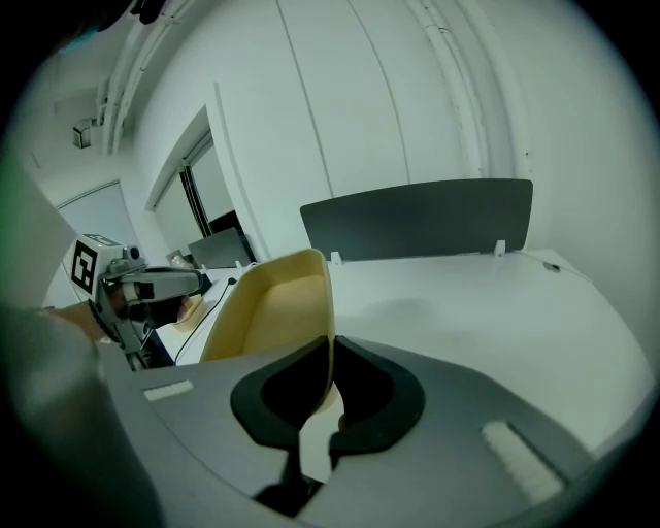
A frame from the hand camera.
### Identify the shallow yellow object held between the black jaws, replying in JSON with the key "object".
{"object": "tray"}

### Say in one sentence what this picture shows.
A fisheye view shows black gripper fingers holding a yellow tray beside a white table in a white-walled room.

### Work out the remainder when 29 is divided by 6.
The remainder is 5.

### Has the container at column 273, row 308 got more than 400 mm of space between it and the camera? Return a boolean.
False

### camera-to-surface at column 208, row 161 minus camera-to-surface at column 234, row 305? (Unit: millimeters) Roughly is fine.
757 mm

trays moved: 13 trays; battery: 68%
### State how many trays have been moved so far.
13 trays

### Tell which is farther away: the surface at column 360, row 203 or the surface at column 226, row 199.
The surface at column 226, row 199

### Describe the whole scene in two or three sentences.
A gripper with black fingers holds a yellow tray by its edge near a white table with a dark grey divider panel along the back. To the left, another gripper-like device with a black-and-white square marker is visible near a cable. The room has white walls, pipes and a window on the left.

